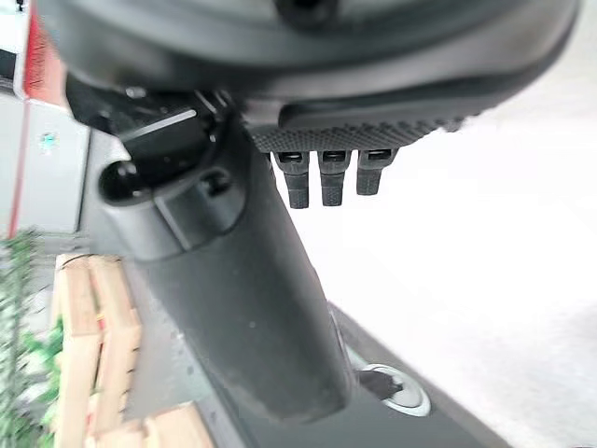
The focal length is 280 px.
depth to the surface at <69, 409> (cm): 67.1
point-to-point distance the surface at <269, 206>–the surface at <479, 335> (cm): 61.5
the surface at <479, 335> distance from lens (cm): 53.0
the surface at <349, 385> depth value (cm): 9.9
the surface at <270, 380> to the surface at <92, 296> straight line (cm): 85.2
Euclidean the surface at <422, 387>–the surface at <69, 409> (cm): 81.2
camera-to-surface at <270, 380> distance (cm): 7.7
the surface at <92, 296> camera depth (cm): 73.6
